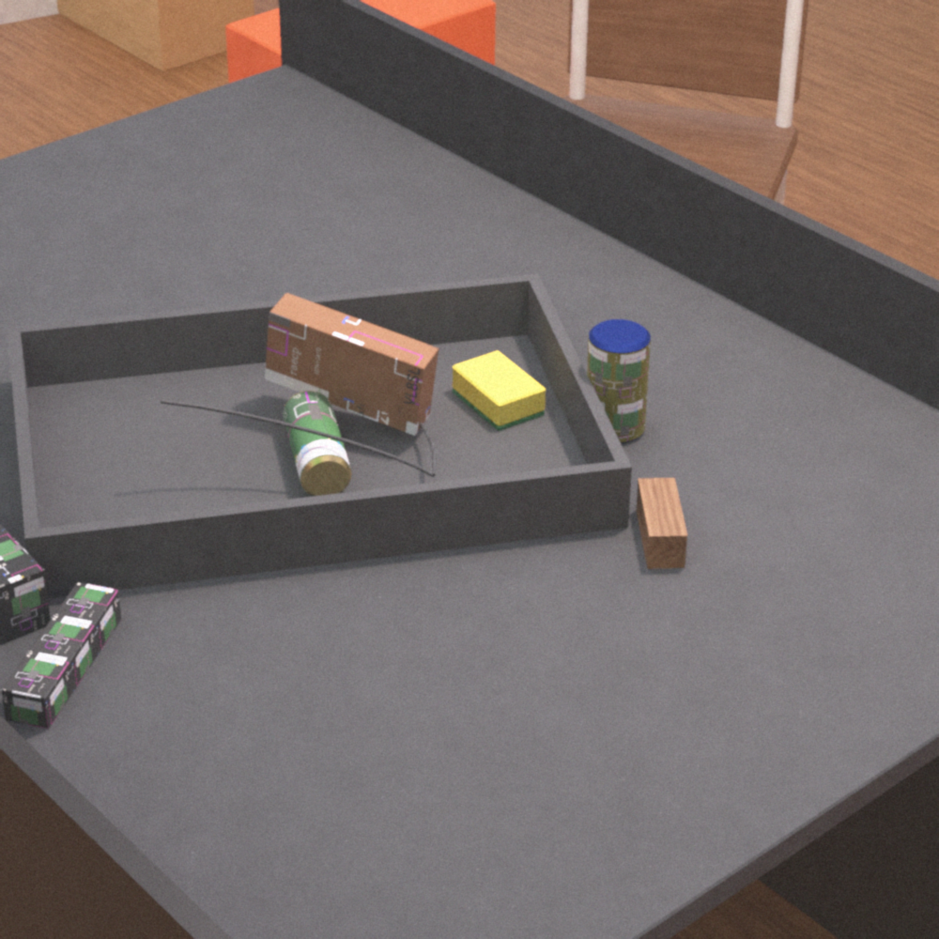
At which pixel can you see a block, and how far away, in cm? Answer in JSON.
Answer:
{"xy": [661, 523], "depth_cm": 219.5}

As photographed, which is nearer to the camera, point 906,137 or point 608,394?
point 608,394

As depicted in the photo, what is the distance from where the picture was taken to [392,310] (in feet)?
8.224

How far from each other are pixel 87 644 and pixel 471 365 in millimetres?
595

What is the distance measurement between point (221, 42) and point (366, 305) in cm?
293.7

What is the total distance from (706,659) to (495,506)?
0.272m

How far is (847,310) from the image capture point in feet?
8.186

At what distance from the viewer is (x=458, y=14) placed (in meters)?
4.157

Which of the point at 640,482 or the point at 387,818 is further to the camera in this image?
the point at 640,482

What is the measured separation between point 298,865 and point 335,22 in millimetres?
1528

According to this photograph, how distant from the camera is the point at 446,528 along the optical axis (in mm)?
2208

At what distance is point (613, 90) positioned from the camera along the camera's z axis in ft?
16.845

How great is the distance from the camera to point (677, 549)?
2.188 m

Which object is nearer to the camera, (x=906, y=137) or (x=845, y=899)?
(x=845, y=899)

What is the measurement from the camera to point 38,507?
223.2cm

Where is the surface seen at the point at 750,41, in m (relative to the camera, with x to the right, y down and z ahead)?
(0.493, -0.749, 3.874)

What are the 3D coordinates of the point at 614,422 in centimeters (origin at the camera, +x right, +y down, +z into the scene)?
(15.5, -5.1, 236.3)

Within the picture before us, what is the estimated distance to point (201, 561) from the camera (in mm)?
2168
